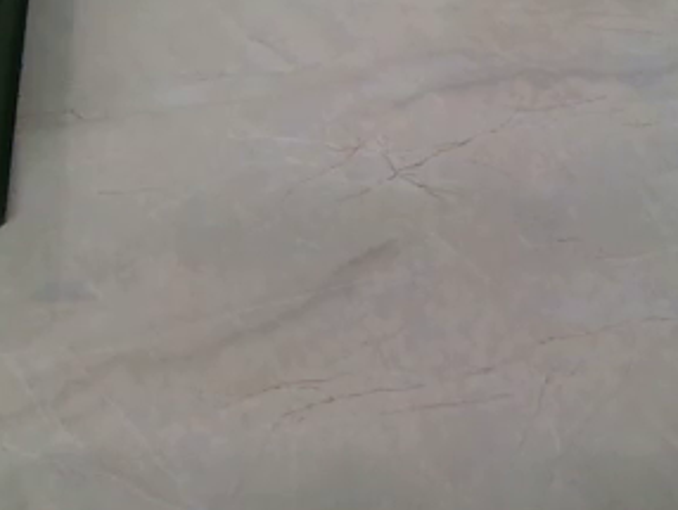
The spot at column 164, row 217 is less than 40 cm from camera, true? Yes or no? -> Yes.
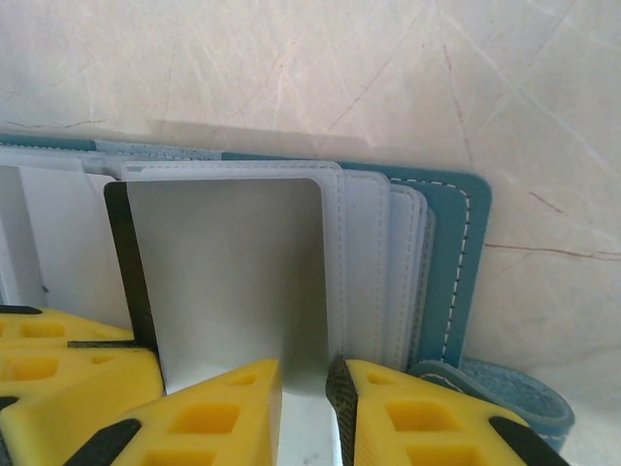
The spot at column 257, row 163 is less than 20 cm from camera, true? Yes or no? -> Yes.
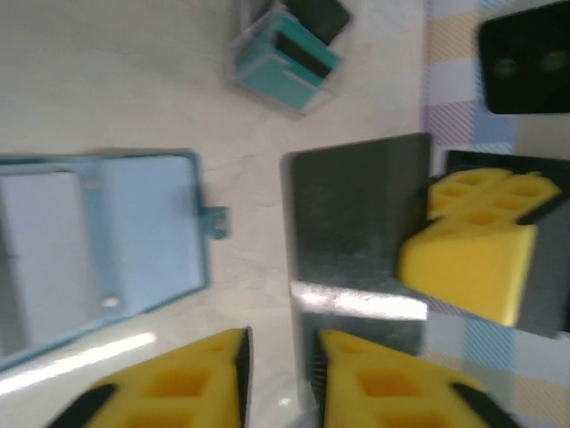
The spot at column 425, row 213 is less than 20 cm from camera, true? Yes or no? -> Yes.
